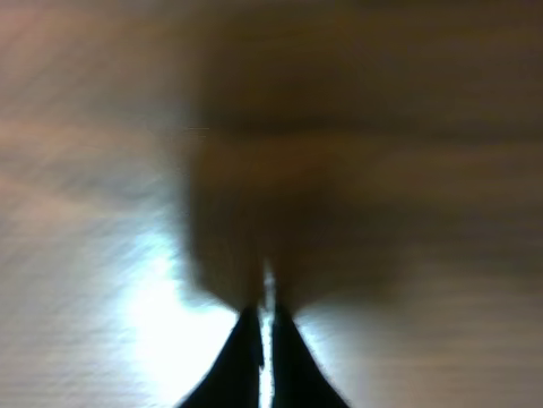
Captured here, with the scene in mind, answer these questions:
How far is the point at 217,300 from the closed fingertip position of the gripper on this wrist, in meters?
0.01

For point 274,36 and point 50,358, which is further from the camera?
point 50,358

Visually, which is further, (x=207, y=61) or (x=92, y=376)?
(x=92, y=376)

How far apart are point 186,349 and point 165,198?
4.4cm

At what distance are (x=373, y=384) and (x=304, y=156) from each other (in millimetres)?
69

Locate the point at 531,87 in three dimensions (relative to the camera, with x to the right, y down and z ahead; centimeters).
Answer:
(5.8, -2.6, 8.3)

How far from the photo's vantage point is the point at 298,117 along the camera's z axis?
8.5cm

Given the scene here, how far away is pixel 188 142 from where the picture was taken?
0.09m

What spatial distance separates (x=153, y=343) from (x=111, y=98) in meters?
0.07

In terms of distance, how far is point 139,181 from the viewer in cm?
9.0

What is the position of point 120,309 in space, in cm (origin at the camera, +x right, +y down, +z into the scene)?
(-4.2, 2.9, 10.0)

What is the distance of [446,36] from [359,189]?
38mm

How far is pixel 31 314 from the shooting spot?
0.332ft

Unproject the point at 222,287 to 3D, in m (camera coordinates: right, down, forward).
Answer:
(-0.013, 0.022, 0.098)

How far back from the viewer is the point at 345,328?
10.1 cm

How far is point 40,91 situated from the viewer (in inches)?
3.31

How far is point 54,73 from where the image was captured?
3.27 inches

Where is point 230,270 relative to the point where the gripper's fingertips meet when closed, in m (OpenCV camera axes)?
(-0.007, -0.017, 0.001)

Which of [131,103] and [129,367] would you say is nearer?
[131,103]

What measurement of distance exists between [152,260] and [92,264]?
0.02 m

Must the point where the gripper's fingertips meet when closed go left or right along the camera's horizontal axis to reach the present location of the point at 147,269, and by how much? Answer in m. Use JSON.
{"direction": "left", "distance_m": 0.030}

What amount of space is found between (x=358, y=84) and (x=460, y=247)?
0.159 ft

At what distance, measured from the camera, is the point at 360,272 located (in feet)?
0.32

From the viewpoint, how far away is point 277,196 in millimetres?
91
